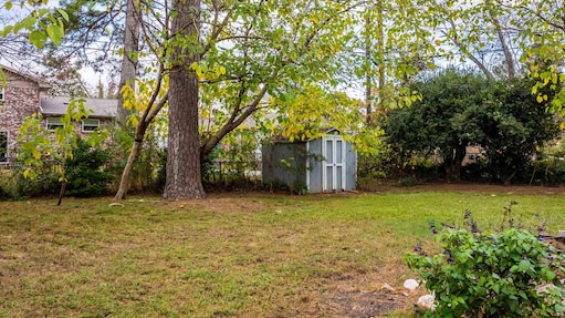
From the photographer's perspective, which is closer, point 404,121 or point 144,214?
point 144,214

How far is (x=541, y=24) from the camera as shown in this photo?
6.54 metres

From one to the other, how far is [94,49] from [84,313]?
770cm

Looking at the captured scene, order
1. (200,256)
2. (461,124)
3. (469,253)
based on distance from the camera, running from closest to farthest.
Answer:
(469,253), (200,256), (461,124)

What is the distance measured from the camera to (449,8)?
6.99m

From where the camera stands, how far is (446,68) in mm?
12723

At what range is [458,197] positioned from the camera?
862 centimetres

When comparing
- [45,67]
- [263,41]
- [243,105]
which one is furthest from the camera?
[243,105]

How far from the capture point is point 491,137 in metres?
10.9

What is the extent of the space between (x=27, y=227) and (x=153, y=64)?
304 centimetres

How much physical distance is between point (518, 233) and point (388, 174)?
1080cm

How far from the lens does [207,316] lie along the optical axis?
2.45 meters

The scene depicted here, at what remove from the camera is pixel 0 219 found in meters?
5.11

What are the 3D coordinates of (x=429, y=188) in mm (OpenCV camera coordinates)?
(3749, 755, 10645)

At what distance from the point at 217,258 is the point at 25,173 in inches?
102

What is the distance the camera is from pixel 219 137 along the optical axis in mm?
7945

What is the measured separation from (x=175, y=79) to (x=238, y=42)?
1231 mm

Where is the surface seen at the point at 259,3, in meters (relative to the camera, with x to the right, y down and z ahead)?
(-0.33, -2.17, 5.70)

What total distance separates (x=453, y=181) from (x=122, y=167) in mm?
8919

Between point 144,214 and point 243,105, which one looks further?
point 243,105

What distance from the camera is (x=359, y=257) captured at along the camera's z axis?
12.5ft

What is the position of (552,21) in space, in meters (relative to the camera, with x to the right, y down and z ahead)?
(4.95, -2.52, 7.61)
